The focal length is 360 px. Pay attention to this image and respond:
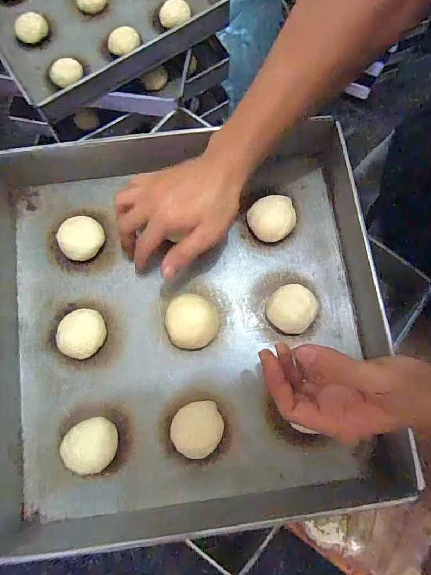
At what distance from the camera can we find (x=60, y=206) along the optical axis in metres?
0.453

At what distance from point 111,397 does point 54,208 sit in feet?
0.794

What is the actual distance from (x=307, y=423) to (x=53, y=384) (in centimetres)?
28.5

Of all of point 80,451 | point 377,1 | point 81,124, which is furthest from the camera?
point 81,124

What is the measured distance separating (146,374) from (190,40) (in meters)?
0.628

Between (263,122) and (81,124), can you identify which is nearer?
(263,122)

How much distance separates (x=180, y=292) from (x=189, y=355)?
0.253ft

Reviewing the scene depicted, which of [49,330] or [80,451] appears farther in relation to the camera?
[49,330]

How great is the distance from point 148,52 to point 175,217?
48.8cm

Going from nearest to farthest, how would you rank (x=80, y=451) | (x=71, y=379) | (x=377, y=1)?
(x=377, y=1), (x=80, y=451), (x=71, y=379)

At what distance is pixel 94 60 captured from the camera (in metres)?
0.720

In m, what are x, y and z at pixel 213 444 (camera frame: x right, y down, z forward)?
(-0.003, 0.167, 0.369)

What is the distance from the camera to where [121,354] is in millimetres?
418

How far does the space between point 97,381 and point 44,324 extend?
0.092m

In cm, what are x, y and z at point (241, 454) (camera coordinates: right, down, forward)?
(2.8, 18.3, 38.1)

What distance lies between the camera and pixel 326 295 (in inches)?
16.81

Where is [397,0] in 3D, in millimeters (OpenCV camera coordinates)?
(142, -222, 288)

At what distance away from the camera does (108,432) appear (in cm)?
37.7

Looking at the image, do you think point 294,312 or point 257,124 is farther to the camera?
point 294,312

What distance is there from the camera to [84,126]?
2.394 ft

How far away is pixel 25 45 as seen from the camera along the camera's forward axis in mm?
717

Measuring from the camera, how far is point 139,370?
0.412 m

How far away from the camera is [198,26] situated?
2.225 ft
